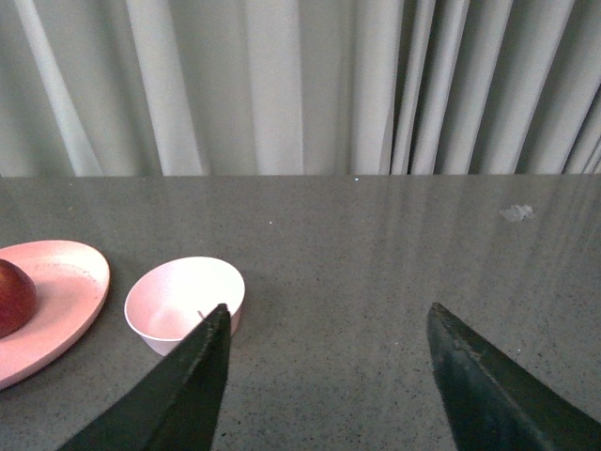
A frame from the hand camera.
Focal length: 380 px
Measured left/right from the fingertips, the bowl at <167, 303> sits 16.0 cm to the left.
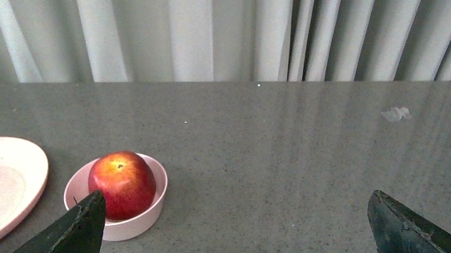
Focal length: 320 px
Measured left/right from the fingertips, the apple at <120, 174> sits 10.8 cm to the left.
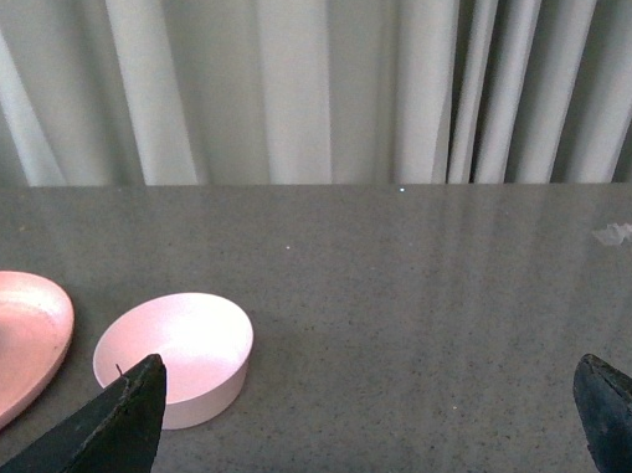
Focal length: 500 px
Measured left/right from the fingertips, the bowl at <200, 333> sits 12.4 cm to the left.
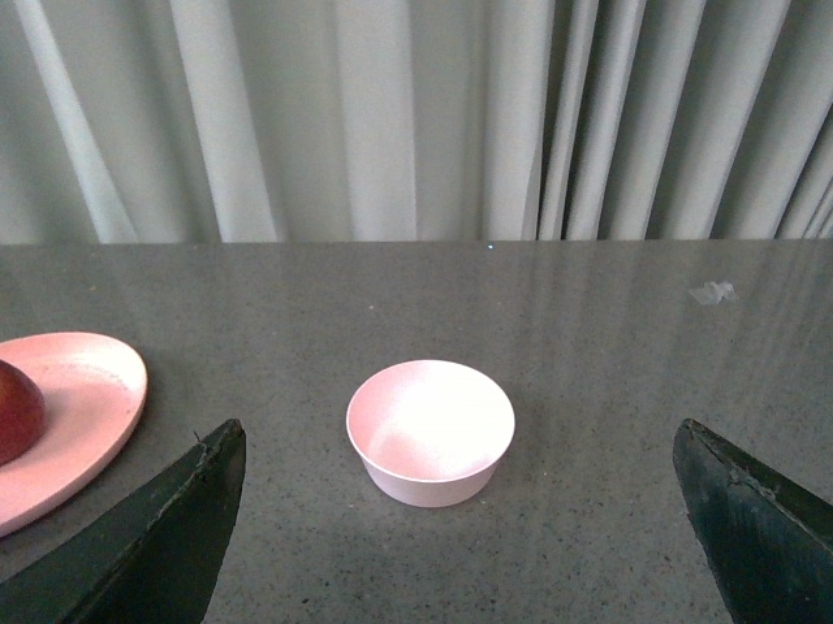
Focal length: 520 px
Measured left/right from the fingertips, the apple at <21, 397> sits 30.6 cm to the left.
